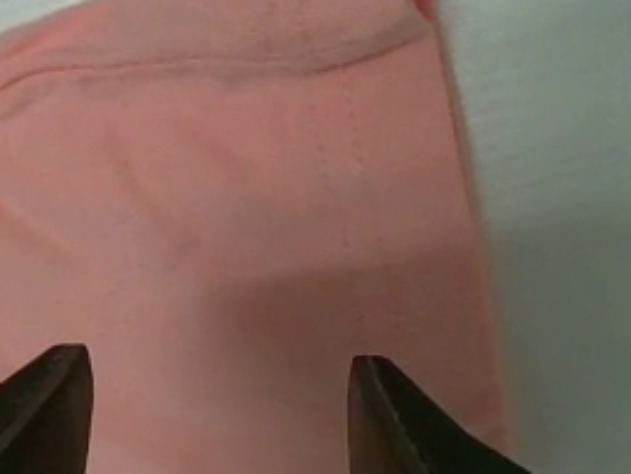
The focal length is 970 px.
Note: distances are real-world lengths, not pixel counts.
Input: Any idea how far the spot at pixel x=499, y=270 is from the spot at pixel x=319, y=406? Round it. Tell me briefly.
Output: My estimate is 5cm.
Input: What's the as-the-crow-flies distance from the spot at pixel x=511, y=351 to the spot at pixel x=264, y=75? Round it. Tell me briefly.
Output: About 7cm, straight-line.
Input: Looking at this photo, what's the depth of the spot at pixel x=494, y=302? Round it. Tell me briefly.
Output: Close to 18cm.
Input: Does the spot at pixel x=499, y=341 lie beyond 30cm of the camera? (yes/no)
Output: No
